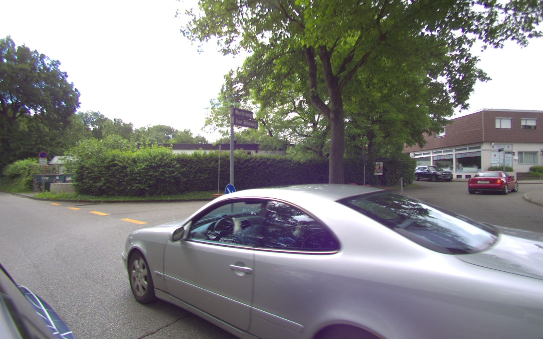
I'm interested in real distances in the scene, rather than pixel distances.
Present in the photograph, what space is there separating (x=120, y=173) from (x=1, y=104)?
108 feet

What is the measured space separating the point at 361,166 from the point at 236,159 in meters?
9.89

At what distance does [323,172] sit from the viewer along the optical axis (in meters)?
20.4

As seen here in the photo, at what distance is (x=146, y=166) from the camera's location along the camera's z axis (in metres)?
15.9

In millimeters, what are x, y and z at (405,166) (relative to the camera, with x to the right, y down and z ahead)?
(11102, -167, 22749)

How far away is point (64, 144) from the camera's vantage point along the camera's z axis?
37.7 meters

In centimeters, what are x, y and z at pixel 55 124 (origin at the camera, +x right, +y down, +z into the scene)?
(-2824, -576, 3768)

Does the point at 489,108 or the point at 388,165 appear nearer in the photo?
the point at 388,165

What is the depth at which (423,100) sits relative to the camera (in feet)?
38.7

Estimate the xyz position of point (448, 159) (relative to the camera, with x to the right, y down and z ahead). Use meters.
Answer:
(23.95, -1.18, 37.19)

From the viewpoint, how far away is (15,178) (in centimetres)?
2831

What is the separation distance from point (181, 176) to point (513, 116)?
110ft

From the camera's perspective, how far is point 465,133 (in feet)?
102

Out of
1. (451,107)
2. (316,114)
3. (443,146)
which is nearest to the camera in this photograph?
(451,107)

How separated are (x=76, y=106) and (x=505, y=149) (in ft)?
178

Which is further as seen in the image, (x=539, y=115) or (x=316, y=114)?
(x=539, y=115)

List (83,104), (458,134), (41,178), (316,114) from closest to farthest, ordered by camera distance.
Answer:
(316,114)
(41,178)
(458,134)
(83,104)

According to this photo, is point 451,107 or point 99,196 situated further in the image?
point 99,196

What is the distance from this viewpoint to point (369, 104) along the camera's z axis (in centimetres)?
1444

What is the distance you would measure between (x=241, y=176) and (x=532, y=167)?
29695mm

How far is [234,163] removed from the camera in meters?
17.7

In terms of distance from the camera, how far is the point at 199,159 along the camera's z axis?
17073mm

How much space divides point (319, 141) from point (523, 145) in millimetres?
23513
